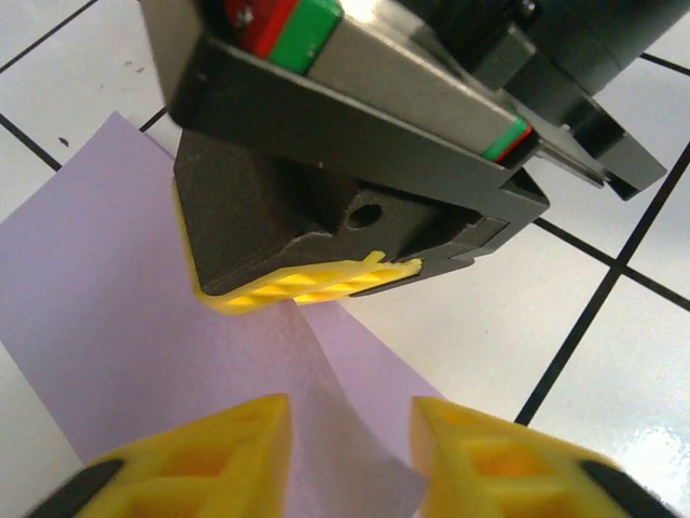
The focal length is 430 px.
Out of the surface at (x=86, y=237) and the surface at (x=443, y=228), which one is the farther away?
=> The surface at (x=86, y=237) is farther.
Need the closer of the surface at (x=56, y=87) and the surface at (x=487, y=411) to the camera.
=> That would be the surface at (x=487, y=411).
Estimate the camera's range to the surface at (x=105, y=100). I need it in cm.
=> The camera is 21.2 cm from the surface at (x=105, y=100).
